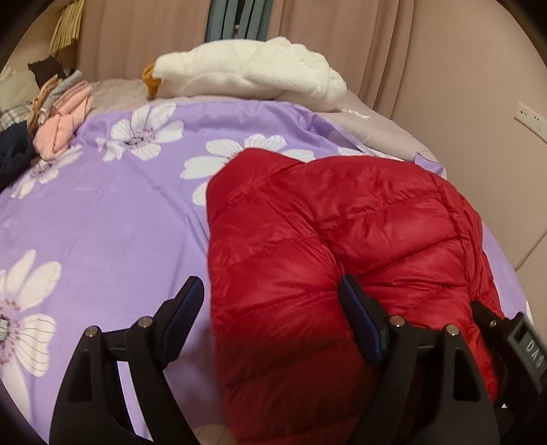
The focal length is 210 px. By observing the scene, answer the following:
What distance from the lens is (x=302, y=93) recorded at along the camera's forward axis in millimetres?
430

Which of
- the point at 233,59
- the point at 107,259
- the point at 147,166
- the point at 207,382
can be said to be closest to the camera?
the point at 207,382

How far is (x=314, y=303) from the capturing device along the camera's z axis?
10.4cm

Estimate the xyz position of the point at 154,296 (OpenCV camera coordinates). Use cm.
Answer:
(-10.5, 6.3, 15.4)

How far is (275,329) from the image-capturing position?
9.6 cm

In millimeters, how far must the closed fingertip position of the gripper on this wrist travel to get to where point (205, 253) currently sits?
94

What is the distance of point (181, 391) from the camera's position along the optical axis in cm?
10.2

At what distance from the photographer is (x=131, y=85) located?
0.724 metres

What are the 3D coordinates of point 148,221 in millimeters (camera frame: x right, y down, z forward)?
(-148, -2, 214)

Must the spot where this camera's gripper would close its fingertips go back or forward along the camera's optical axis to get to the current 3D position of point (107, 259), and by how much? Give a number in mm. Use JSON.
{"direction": "forward", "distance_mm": 37}

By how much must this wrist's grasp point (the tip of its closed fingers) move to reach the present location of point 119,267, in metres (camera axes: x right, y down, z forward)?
(-0.154, 0.009, 0.034)

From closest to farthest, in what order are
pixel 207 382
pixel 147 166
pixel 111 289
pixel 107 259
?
pixel 207 382 → pixel 111 289 → pixel 107 259 → pixel 147 166

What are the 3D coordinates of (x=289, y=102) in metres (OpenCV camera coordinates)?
(0.037, -0.301, 0.458)

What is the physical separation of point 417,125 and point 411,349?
133.8 cm

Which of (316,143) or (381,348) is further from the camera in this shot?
(316,143)

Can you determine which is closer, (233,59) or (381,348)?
(381,348)

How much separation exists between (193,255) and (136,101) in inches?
24.20

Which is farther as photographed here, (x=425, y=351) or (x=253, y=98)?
(x=253, y=98)

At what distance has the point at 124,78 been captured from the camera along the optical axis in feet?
2.708

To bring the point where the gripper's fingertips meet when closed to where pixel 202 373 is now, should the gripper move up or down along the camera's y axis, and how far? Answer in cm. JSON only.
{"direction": "down", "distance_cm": 7.4}

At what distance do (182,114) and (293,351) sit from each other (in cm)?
48.8

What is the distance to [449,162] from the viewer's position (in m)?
0.729

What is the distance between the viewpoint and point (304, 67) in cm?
41.7

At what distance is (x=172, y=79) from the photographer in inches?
16.52

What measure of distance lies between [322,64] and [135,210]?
547 mm

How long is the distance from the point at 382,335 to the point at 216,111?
18.68 inches

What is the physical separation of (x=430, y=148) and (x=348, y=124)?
80.4 cm
